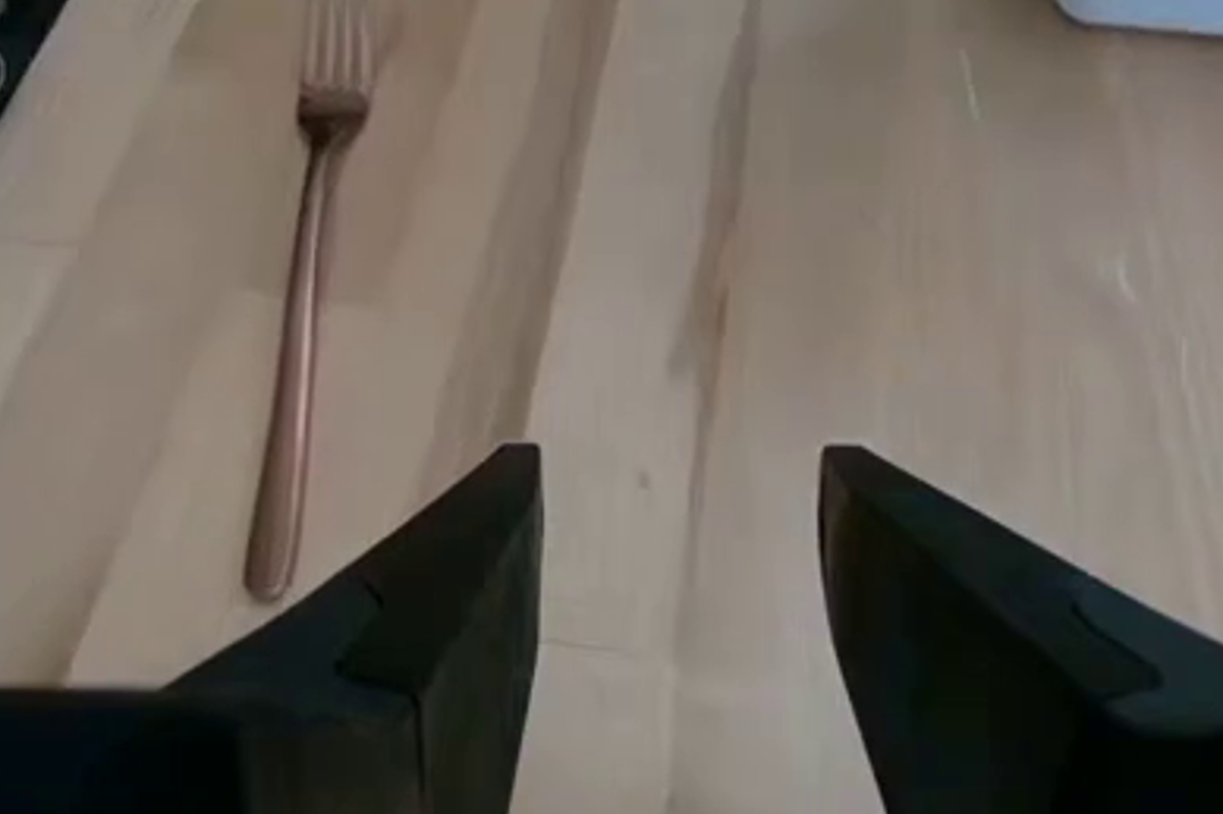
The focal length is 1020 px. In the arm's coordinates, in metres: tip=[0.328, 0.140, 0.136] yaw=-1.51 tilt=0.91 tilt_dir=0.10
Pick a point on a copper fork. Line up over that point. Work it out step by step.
Copper fork: at (337, 58)
Spot straight below the gripper: (671, 713)
Error right in the picture ≈ -0.099 m
Error up in the picture ≈ 0.198 m
Picture right, in the arm's axes = (cos(yaw), sin(yaw)) = (cos(-1.51), sin(-1.51)) = (0.061, -0.998)
Picture up, in the arm's axes = (-sin(yaw), cos(yaw)) = (0.998, 0.061)
Move = error right × picture right + error up × picture up = -0.099 × (0.061, -0.998) + 0.198 × (0.998, 0.061) = (0.192, 0.111) m
New position = tip + move = (0.328, 0.140) + (0.192, 0.111) = (0.520, 0.251) m
Distance to move = √(0.192² + 0.111²) = 0.222 m
Lined up to begin with (within 0.02 m)? 0.222 ≥ 0.02, so no
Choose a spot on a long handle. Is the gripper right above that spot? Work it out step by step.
Long handle: at (281, 488)
Spot straight below the gripper: (671, 713)
Error right in the picture ≈ -0.096 m
Error up in the picture ≈ 0.053 m
Picture right, in the arm's axes = (cos(yaw), sin(yaw)) = (cos(-1.51), sin(-1.51)) = (0.061, -0.998)
Picture up, in the arm's axes = (-sin(yaw), cos(yaw)) = (0.998, 0.061)
Move = error right × picture right + error up × picture up = -0.096 × (0.061, -0.998) + 0.053 × (0.998, 0.061) = (0.047, 0.099) m
New position = tip + move = (0.328, 0.140) + (0.047, 0.099) = (0.375, 0.239) m
Distance to move = √(0.047² + 0.099²) = 0.110 m
Lined up (within 0.02 m)? 0.110 ≥ 0.02, so no
